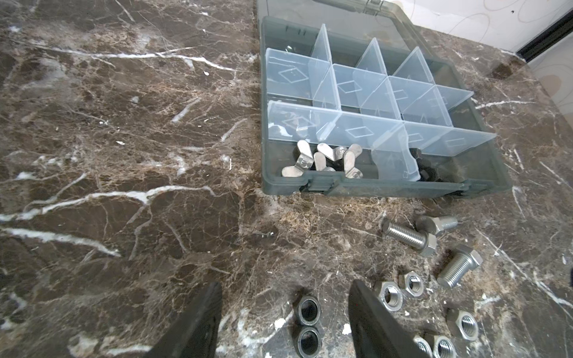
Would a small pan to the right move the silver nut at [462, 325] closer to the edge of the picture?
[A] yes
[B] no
B

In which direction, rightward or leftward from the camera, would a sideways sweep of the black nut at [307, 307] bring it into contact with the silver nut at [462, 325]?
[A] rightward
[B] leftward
A

